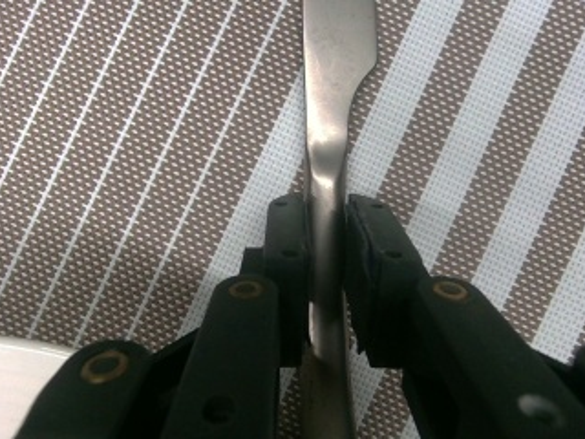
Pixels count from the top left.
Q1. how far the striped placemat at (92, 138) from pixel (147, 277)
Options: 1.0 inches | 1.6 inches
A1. 1.6 inches

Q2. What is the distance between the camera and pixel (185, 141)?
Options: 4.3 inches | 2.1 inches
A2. 4.3 inches

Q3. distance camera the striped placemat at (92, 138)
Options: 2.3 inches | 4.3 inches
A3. 4.3 inches

